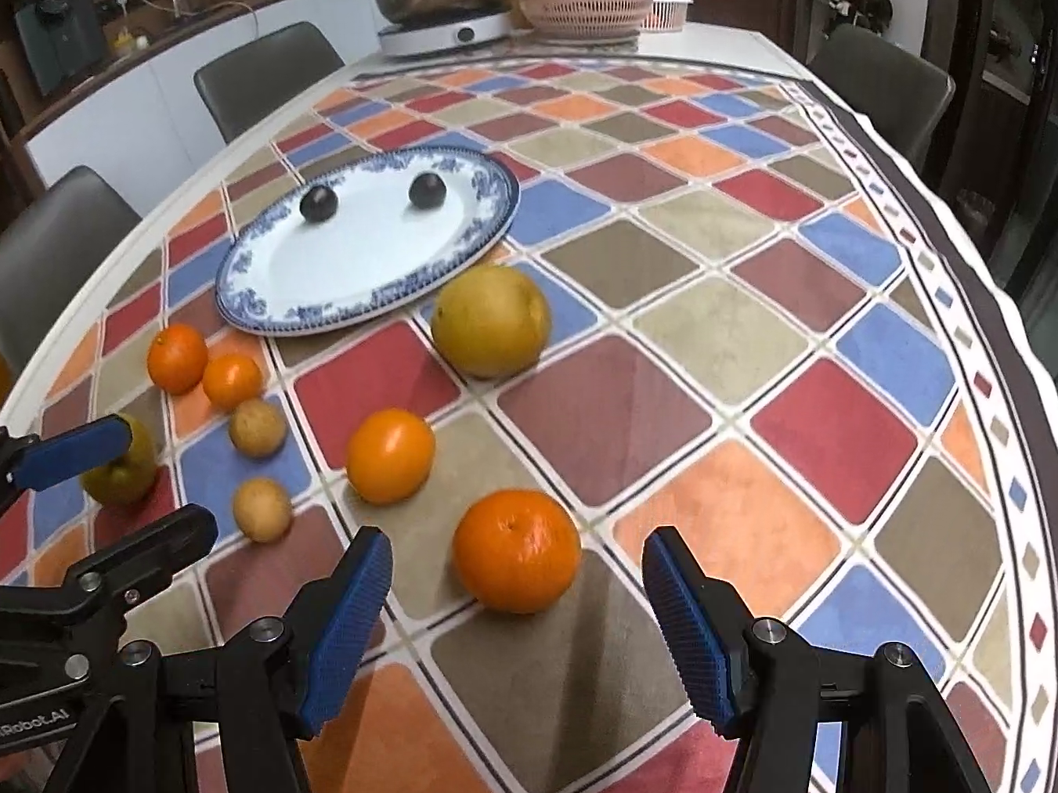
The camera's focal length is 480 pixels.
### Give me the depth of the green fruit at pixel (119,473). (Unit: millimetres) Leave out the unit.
174

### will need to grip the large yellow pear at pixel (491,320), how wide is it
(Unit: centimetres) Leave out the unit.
4.8

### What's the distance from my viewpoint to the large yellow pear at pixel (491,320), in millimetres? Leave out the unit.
182

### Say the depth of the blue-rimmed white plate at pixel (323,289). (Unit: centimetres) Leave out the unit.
26.8

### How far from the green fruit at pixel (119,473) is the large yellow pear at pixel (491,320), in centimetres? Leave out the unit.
19.4

